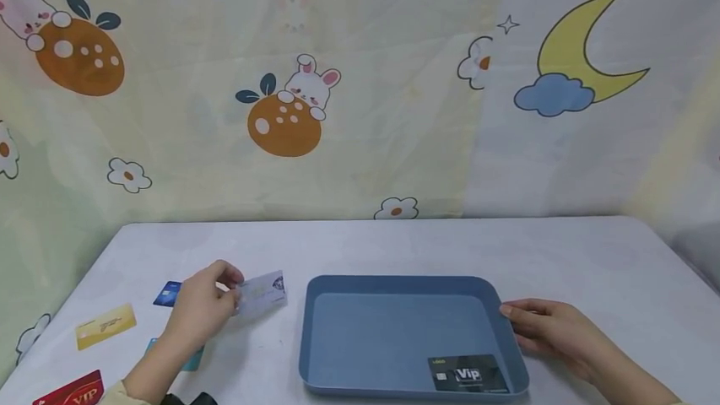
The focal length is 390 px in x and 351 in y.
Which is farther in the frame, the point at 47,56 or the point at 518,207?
the point at 518,207

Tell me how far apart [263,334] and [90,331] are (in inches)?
10.66

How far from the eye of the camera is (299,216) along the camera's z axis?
2.606ft

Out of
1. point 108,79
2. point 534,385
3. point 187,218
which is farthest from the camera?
point 187,218

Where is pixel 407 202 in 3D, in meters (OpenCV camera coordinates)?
(0.092, 0.000, 0.797)

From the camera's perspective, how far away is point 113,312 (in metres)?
0.597

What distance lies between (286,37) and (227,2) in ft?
0.327

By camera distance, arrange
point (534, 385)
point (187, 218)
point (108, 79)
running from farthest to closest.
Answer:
point (187, 218) → point (108, 79) → point (534, 385)

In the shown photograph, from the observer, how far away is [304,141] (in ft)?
2.247

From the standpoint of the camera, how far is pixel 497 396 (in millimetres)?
511

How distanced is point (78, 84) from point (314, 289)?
0.526m

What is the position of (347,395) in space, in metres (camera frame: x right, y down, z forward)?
(-0.018, 0.267, 0.507)

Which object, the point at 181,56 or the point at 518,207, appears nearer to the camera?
the point at 181,56

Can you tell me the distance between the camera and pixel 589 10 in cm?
57.0

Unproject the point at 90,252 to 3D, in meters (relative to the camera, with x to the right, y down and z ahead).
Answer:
(-0.514, 0.109, 0.696)

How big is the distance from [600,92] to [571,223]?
262 mm

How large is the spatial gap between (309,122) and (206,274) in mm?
326

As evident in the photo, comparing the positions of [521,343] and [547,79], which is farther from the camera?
[547,79]

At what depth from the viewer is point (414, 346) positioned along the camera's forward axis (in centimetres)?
55.6

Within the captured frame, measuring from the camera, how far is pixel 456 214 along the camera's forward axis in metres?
0.836

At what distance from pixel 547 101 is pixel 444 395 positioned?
1.631 ft

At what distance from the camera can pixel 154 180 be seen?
712mm

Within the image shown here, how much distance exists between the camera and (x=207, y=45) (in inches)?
22.43
